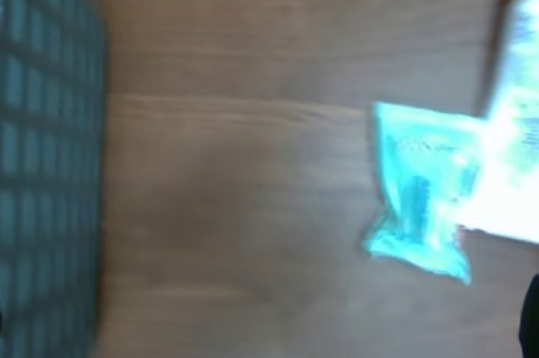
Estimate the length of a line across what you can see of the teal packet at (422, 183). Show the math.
True size ~ 12.6 cm
Edge pixels: (416, 264), (429, 110)
Apparent size = sqrt((429 - 416)**2 + (264 - 110)**2) = 155 px
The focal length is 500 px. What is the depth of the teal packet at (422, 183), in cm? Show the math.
Depth = focal length * true size / apparent size = 500 * 12.6 / 155 = 40.6 cm
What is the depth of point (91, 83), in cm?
39.3
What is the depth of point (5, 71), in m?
0.25
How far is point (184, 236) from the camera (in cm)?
43.2
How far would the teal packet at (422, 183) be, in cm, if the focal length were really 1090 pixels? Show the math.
Depth = focal length * true size / apparent size = 1090 * 12.6 / 155 = 88.6 cm
